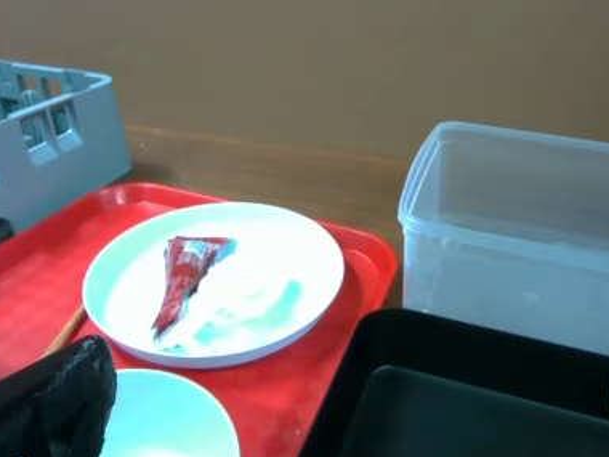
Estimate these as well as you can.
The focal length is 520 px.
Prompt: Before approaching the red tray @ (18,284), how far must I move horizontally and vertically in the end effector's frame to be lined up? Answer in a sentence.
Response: The in-plane displacement from the gripper axis to the red tray @ (18,284) amounts to 0.259 m to the left and 0.164 m down.

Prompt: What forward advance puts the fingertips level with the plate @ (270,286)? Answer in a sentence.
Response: For the fingertips to be even with the plate @ (270,286), the arm must advance 0.249 m.

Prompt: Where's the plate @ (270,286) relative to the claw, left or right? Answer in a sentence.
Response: For alignment with the plate @ (270,286), the direction of travel is left.

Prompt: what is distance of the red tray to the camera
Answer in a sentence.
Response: The red tray lies at roughly 0.383 m from the camera.

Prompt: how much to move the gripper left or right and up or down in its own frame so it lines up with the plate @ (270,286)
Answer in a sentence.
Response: To center the plate @ (270,286) on the tool axis, the gripper moves 0.072 m to the left and 0.170 m down.

